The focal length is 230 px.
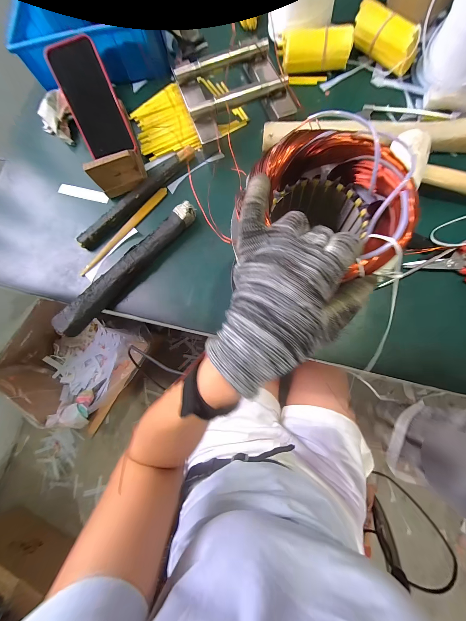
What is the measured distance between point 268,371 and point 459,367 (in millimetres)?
336

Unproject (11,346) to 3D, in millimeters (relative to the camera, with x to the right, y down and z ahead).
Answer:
(-712, 116, 732)

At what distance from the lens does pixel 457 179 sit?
0.327 meters

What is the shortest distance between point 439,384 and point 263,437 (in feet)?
0.986

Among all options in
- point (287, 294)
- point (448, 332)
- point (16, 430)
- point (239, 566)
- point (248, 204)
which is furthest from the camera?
point (16, 430)

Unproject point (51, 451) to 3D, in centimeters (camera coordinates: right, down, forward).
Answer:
(-79.0, 61.6, 99.0)

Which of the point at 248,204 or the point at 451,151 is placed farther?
the point at 451,151

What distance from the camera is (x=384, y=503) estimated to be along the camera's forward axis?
0.864 m

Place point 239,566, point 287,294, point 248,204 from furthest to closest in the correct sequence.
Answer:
point 239,566, point 248,204, point 287,294

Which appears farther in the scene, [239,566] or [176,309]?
[176,309]

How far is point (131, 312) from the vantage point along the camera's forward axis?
1.269 ft

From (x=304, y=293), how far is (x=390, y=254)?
0.079 meters

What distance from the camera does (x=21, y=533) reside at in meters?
1.137

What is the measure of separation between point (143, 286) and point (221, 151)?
287 mm

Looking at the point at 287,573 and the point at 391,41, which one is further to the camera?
the point at 391,41

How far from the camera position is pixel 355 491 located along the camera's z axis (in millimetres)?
416

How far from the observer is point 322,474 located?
0.418 m

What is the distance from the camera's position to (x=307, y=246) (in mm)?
153

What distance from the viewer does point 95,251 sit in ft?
1.390

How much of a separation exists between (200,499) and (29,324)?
778mm

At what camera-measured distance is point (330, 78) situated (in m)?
0.428

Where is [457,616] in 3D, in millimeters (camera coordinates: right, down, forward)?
(724, 986, 732)

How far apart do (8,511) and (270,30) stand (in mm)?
1956
